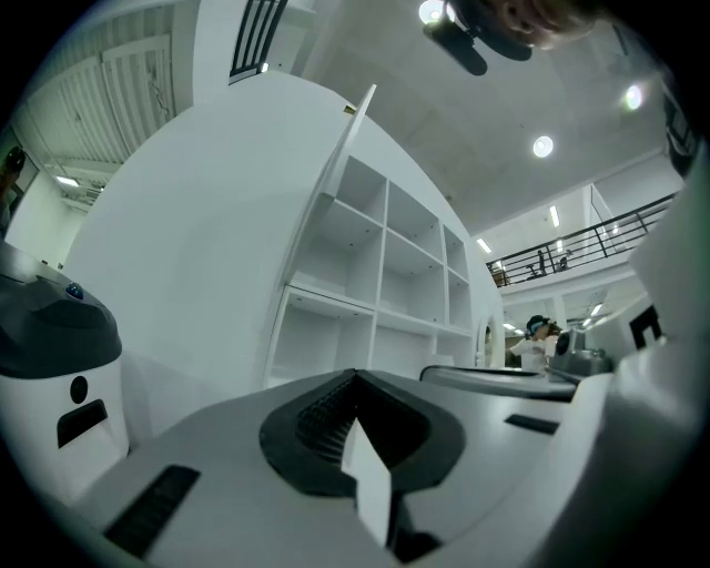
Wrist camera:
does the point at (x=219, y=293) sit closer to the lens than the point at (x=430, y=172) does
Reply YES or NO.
YES

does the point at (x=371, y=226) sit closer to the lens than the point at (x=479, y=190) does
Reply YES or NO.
YES

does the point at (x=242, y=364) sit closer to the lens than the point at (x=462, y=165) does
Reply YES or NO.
YES

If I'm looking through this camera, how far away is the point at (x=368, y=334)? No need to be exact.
50 centimetres

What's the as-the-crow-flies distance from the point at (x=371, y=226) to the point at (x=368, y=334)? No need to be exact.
39 centimetres

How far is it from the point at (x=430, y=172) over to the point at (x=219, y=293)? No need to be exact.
486 centimetres

